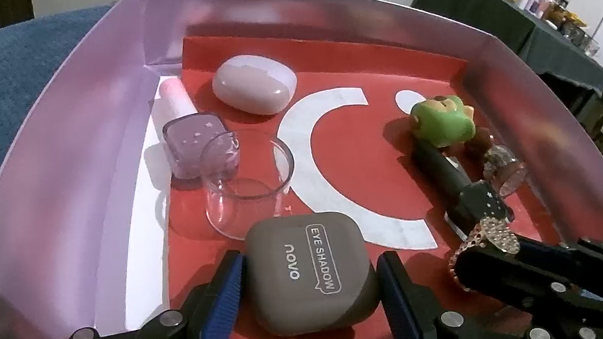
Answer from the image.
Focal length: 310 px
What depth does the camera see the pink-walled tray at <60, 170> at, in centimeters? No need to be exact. 9 cm.
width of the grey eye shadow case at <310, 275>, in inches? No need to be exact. 2 in.
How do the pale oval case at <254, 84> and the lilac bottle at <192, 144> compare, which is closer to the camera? The lilac bottle.
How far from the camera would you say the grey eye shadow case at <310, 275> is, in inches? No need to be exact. 4 in.
